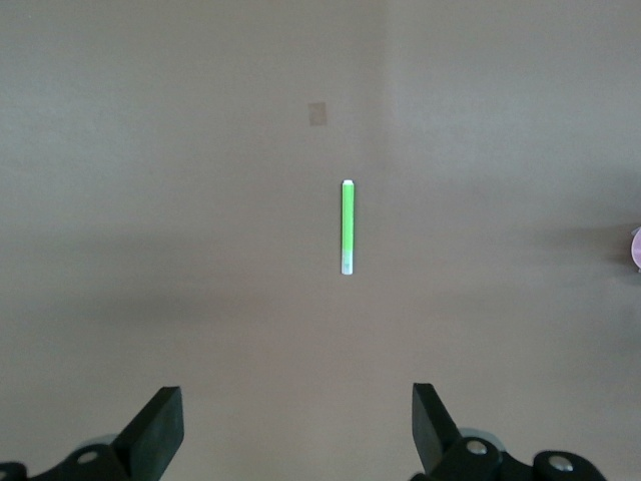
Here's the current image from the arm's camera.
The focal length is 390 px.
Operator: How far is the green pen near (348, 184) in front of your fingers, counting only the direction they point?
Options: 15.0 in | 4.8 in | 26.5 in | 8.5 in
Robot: 15.0 in
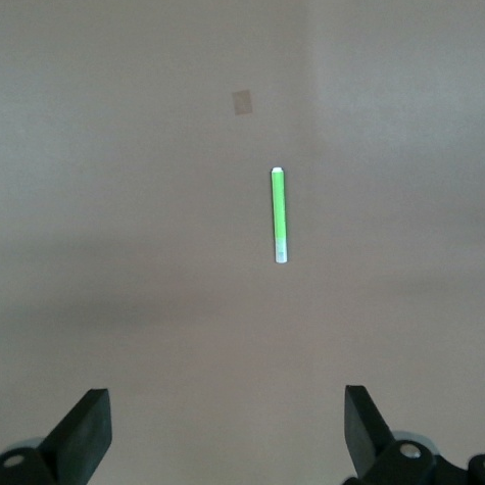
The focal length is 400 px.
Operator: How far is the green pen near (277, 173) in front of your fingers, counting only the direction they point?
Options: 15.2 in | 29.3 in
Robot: 15.2 in
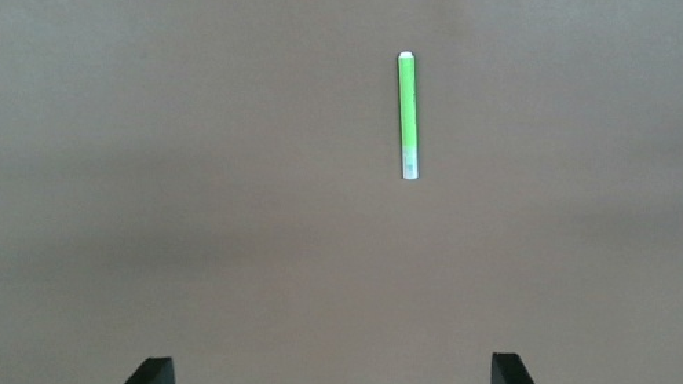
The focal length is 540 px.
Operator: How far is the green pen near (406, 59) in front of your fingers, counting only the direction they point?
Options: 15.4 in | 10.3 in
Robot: 15.4 in
